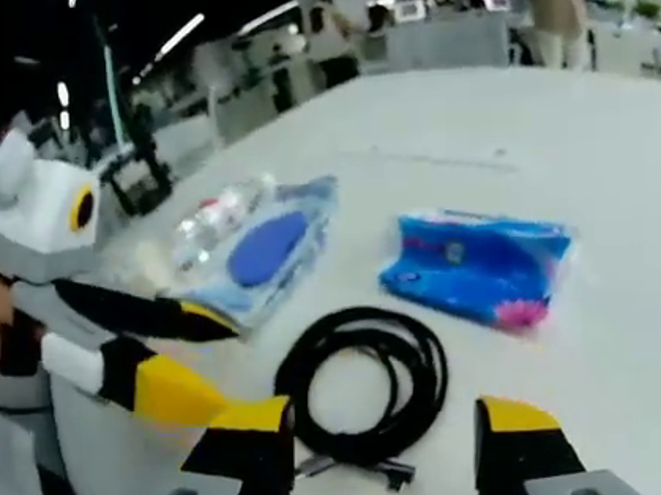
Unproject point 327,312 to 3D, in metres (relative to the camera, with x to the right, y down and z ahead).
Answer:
(-0.003, 0.051, 0.260)

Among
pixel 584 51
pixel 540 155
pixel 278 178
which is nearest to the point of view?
pixel 540 155

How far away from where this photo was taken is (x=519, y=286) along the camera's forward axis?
19.9cm

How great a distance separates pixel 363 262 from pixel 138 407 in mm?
217

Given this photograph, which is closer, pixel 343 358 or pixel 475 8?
pixel 343 358

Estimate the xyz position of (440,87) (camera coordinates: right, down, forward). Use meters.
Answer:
(0.249, -0.381, 0.692)

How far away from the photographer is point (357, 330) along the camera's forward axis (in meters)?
0.227

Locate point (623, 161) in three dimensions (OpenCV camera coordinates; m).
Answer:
(0.337, -0.105, 0.268)

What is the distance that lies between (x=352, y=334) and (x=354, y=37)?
328.8cm

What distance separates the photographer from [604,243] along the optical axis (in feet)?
0.665

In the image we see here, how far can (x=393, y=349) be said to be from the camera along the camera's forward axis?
20.5 centimetres

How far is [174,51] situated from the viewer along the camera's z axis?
389.6cm

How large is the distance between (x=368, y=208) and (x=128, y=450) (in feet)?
1.119

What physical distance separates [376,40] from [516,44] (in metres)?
1.194

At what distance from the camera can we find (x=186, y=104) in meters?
4.304

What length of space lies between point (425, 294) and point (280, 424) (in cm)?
16.6

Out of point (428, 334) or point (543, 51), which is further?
point (543, 51)

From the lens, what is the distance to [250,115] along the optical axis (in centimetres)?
436.8

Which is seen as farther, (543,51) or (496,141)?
(543,51)

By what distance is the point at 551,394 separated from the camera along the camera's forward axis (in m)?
0.143

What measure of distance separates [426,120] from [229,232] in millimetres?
371

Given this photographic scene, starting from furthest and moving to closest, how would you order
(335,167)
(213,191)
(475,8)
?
(475,8)
(213,191)
(335,167)

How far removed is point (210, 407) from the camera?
0.131 m
